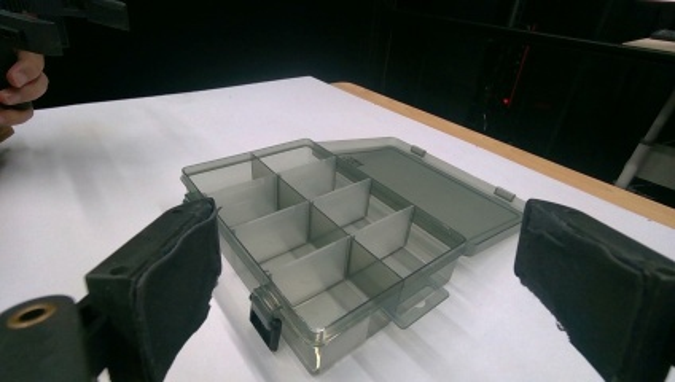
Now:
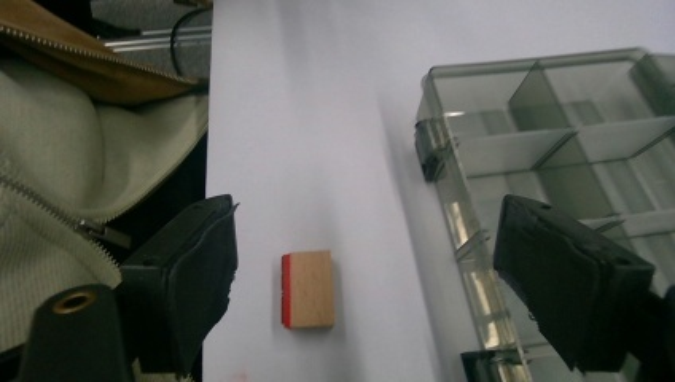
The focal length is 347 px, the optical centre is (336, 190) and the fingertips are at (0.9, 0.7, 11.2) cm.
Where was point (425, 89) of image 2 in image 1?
[186, 184]
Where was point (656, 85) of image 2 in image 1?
[334, 161]
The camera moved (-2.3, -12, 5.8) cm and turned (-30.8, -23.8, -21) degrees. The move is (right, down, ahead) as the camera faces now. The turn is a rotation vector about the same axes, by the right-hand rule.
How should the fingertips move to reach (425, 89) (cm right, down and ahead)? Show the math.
In image 1: (186, 184)
Lens distortion: small
With the camera's turn undone = (186, 184) rotated by (30.8, 23.8, 21) degrees = (376, -50)
Parallax in y = -50 − 89 = -139 px
Pixels from centre = -50 − 190 = -240 px
Depth = (focal length × move down − pixels from centre × move ahead) ÷ parallax = (347 × (-12) − (-240) × 5.8) ÷ (-139) = (-4164 − (-1392)) ÷ (-139) = -2772 ÷ (-139) = 19.9 cm
Right of the camera = (x − centre x) × depth ÷ focal length = (425 − 336) × 19.9 ÷ 347 = 5.1 cm
Down from the camera = (y − centre y) × depth ÷ focal length = (89 − 190) × 19.9 ÷ 347 = -5.8 cm
Offset = (right, down, depth) − fingertips = (5.1, -5.8, 19.9) − (0.9, 0.7, 11.2) = (4.2, -6.5, 8.7) cm
Is that point where the fingertips would close? no
